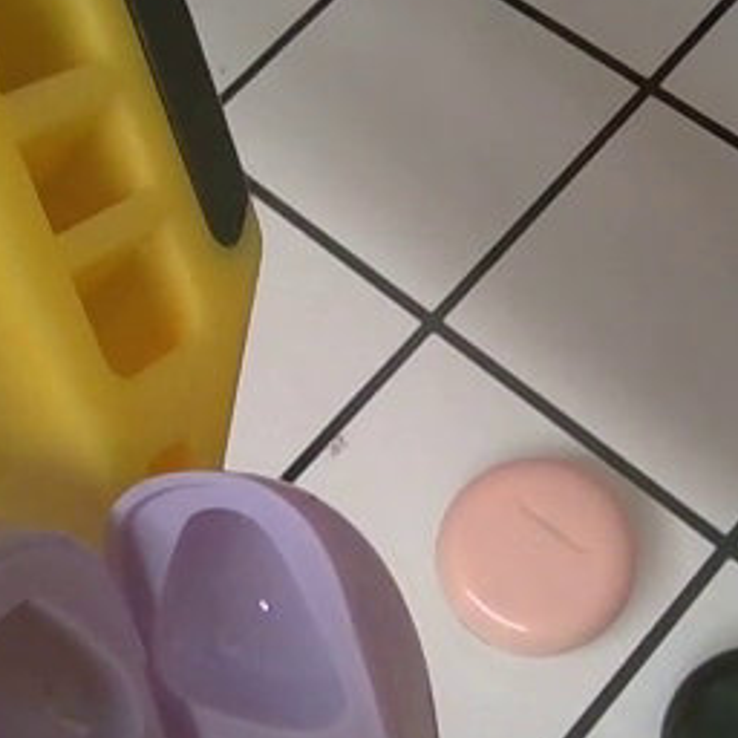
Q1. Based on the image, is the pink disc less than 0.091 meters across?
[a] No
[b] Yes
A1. [b] Yes

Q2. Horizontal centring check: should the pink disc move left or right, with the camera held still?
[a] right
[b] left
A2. [b] left

